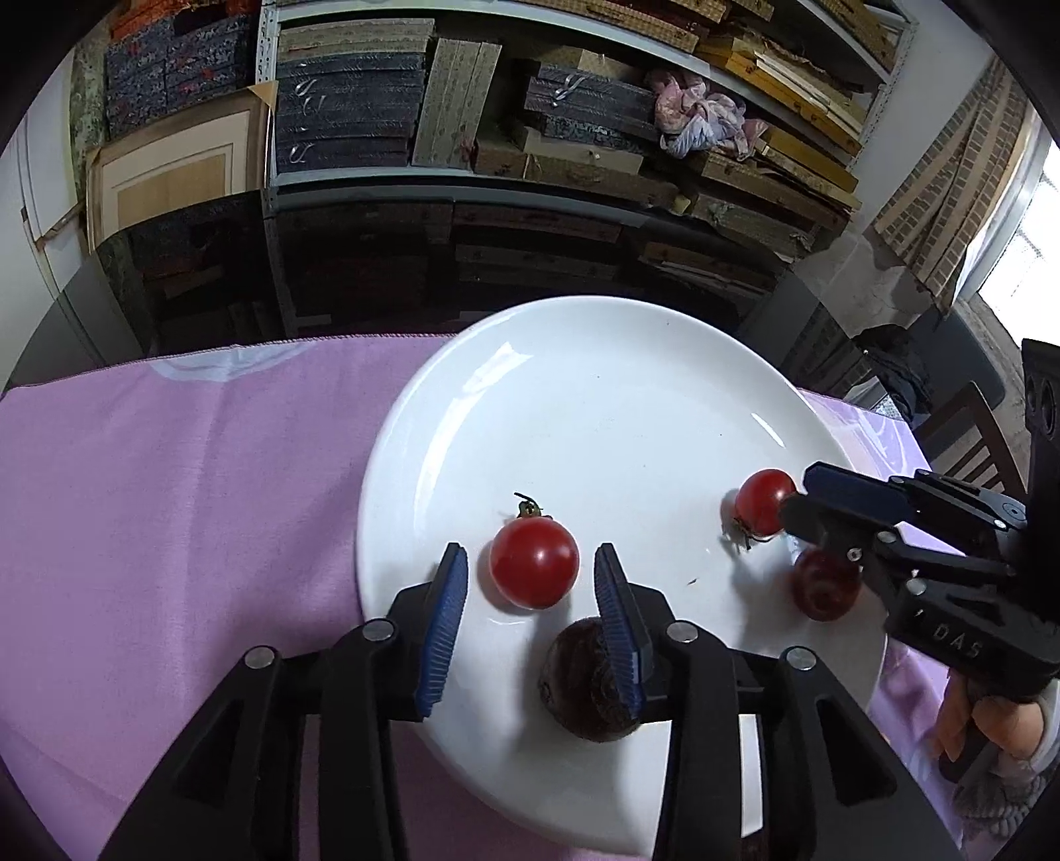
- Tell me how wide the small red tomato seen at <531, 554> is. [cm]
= 2.9
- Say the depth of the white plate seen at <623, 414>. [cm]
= 20.3
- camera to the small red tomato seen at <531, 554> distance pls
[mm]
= 123
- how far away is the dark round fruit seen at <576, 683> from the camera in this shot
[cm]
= 10.9
